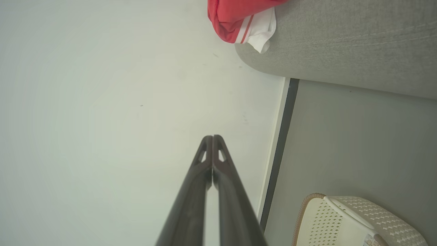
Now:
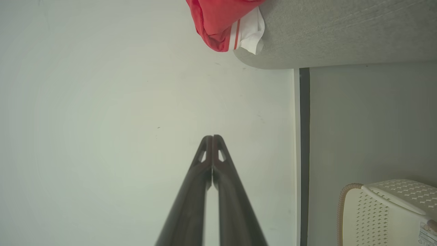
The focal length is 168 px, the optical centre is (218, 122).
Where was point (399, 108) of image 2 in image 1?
[370, 133]
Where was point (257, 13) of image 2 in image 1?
[271, 14]
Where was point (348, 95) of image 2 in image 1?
[328, 113]
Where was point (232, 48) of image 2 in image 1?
[239, 41]
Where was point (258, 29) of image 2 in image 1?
[269, 29]
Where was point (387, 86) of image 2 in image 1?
[364, 112]
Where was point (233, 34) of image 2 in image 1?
[243, 28]
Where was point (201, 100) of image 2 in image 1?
[192, 88]
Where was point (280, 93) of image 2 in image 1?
[268, 98]
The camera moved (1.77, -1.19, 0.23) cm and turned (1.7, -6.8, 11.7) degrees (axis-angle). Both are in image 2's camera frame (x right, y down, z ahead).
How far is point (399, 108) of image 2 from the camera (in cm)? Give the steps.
In image 1: (370, 133)
Lens distortion: too large to triangulate
Estimated depth ≈ 35.9 cm
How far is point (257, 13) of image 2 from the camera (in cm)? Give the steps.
In image 1: (271, 14)
Lens distortion: small
Corrected for the turn = (271, 14) rotated by (-1.7, 6.8, -11.7) degrees = (269, 6)
Disparity in x = 269 - 257 = 12 px
Pixels from centre = 269 - 218 = 51 px
Depth = (focal length × move right - pixels from centre × move ahead) / disparity = (168 × 1.77 - 51 × 0.23) / 12 = (297.36 - 11.73) / 12 = 285.63 / 12 = 23.8 cm
